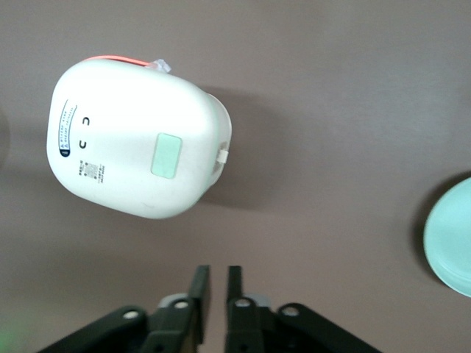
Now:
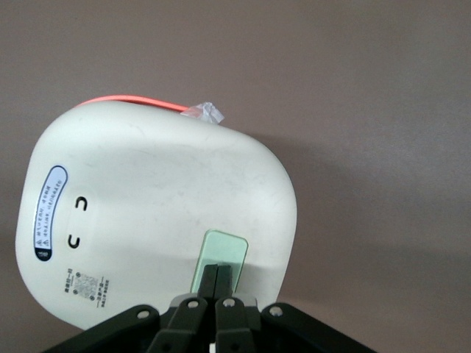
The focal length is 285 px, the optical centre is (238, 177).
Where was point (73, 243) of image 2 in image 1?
[82, 145]
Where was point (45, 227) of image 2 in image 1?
[65, 136]
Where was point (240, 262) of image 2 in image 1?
[177, 151]
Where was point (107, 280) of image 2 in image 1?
[103, 166]
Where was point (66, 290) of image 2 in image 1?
[80, 174]
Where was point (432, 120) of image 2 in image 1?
[337, 74]
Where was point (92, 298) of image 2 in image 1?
[95, 177]
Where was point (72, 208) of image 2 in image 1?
[80, 124]
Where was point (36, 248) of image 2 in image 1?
[60, 149]
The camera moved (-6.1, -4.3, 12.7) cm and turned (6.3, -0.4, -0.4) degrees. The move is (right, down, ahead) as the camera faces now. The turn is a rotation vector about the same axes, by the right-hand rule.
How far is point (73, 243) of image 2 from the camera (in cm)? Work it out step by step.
Same point in image 1: (82, 145)
Lens distortion: small
Without the rotation = (82, 145) rotated by (-6.3, 0.4, 0.4) degrees = (86, 175)
Shift in y = 175 - 243 = -68 px
Pixels from centre = 175 - 177 = -2 px
Depth = (focal length * move down - pixels from centre * move ahead) / shift = (285 * (-4.3) - (-2) * 12.7) / (-68) = (-1225.5 - (-25.4)) / (-68) = -1200.1 / (-68) = 17.6 cm
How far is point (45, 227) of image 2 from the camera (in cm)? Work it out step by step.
Same point in image 1: (65, 136)
Lens distortion: small
Without the rotation = (65, 136) rotated by (-6.3, 0.4, 0.4) degrees = (70, 167)
Shift in y = 167 - 227 = -60 px
Pixels from centre = 167 - 177 = -10 px
Depth = (focal length * move down - pixels from centre * move ahead) / shift = (285 * (-4.3) - (-10) * 12.7) / (-60) = (-1225.5 - (-127)) / (-60) = -1098.5 / (-60) = 18.3 cm
